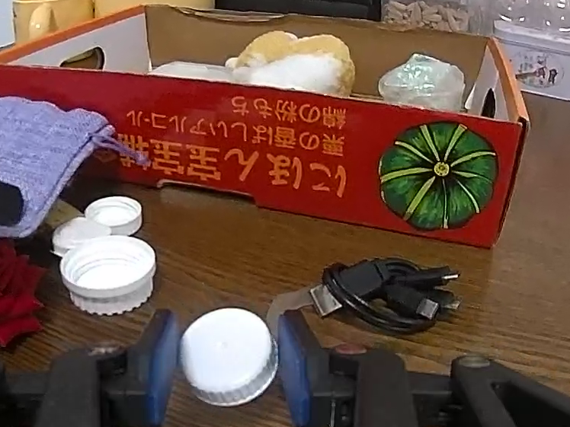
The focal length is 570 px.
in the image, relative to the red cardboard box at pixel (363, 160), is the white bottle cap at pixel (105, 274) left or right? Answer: Left
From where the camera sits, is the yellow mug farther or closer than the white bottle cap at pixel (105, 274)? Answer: Farther
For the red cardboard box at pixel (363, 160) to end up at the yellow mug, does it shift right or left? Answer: Left
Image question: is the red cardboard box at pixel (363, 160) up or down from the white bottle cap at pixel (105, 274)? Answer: Up
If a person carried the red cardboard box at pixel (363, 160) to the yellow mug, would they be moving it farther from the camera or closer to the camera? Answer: Farther
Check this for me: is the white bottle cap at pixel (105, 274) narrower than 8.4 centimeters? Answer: Yes
